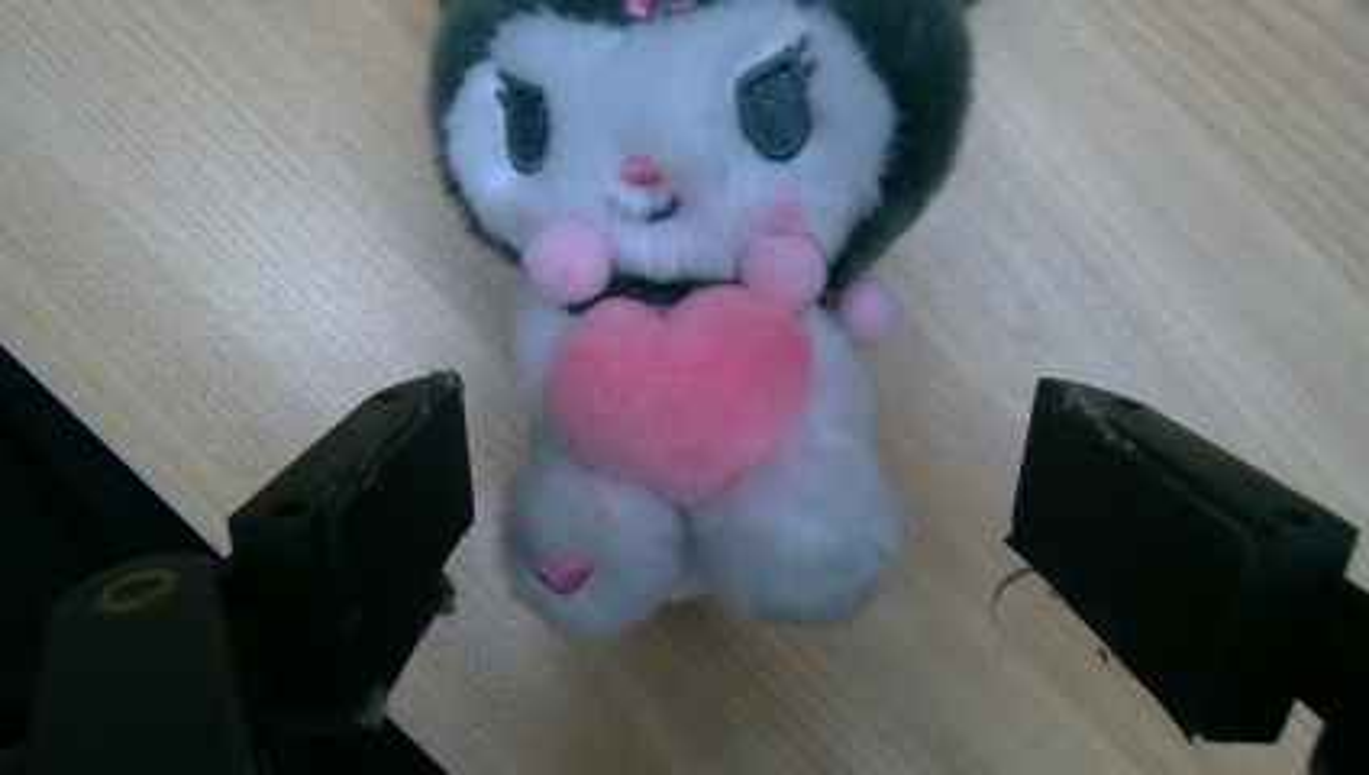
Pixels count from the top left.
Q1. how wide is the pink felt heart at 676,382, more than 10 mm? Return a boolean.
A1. True

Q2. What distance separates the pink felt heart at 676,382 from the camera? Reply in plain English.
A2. It's roughly 82 mm from the lens.

